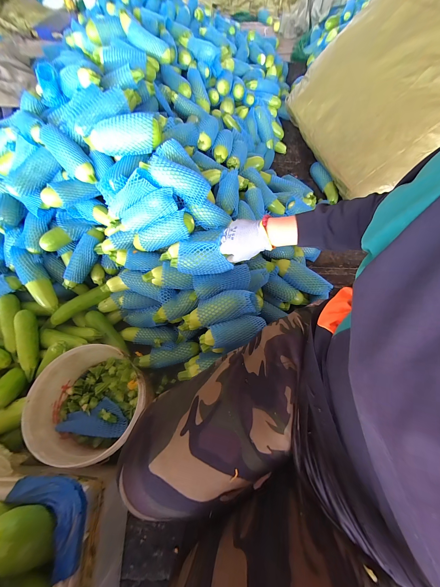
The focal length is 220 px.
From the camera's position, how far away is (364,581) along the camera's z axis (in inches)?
10.38

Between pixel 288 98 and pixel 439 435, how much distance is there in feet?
5.473

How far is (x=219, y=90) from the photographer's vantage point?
3.696ft

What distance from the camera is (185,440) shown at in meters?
0.302

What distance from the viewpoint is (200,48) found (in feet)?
3.490

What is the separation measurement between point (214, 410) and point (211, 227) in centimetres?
51.2

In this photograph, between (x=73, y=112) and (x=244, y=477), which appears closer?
(x=244, y=477)

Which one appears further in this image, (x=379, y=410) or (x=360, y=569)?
(x=360, y=569)

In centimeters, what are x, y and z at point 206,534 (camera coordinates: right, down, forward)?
(-1.9, 33.8, 31.3)

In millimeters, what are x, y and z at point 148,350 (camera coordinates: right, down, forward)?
(-259, 206, 804)

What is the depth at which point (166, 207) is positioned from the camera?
612 millimetres

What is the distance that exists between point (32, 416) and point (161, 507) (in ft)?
1.389

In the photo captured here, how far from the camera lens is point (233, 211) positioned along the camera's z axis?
723 millimetres

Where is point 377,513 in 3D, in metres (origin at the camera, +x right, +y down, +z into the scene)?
(0.176, 0.246, 0.250)

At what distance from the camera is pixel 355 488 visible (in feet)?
0.875

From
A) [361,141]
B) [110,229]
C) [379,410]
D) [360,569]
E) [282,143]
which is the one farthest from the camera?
[282,143]

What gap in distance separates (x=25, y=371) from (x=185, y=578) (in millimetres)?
669

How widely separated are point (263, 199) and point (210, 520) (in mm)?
881

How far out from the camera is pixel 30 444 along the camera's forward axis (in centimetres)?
48.0

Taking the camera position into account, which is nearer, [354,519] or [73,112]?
[354,519]

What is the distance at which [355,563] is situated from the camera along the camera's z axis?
273 millimetres

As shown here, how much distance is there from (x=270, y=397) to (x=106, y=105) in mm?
851

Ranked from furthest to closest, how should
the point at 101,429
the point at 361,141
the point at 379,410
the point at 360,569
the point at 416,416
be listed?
the point at 361,141
the point at 101,429
the point at 360,569
the point at 379,410
the point at 416,416
